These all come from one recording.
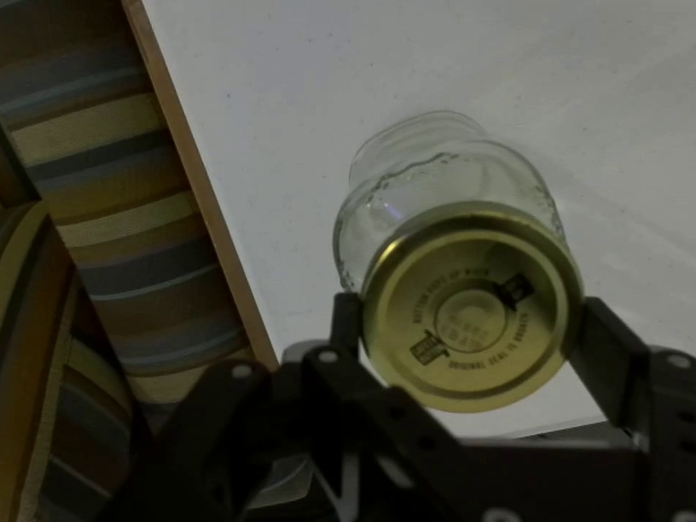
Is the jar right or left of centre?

right

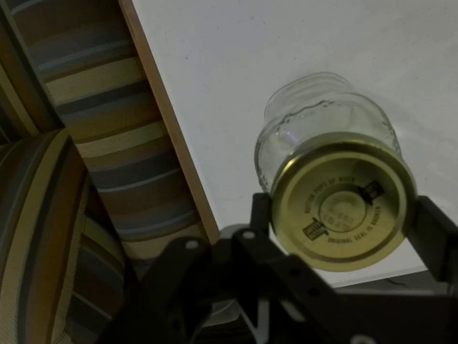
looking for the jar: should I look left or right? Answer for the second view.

right

